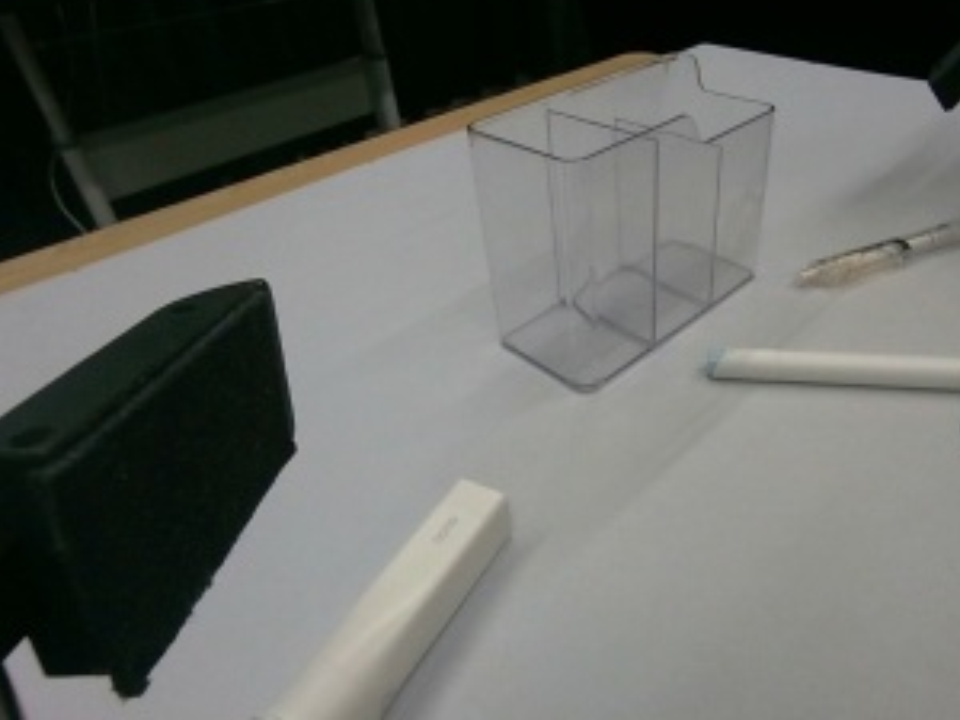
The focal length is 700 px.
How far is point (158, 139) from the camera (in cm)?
151.3
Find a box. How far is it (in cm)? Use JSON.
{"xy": [625, 219], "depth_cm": 25.7}
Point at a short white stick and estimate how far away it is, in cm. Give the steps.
Position in the image: (392, 609)
Edges: (364, 592), (430, 647)
Apparent span = √((430 − 364)² + (647 − 592)²) = 86 px
Physical span ≈ 2.4 cm
Depth = focal length × physical span ÷ apparent span = 700 × 2.4 ÷ 86 = 19.5 cm
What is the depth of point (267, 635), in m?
0.207
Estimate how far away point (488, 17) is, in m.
1.976
